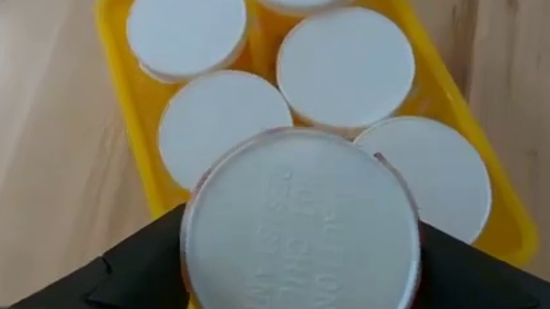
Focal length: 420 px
Q1. Report the depth value at point (299, 91). Answer in centimetres.
A1. 13.6cm, roughly.

Q2. Report the depth value at the basket located at (132, 101). Answer in centimetres.
A2. 14.9cm, roughly.

Q3. Report the depth value at point (403, 9). Answer in centimetres.
A3. 15.3cm, roughly.

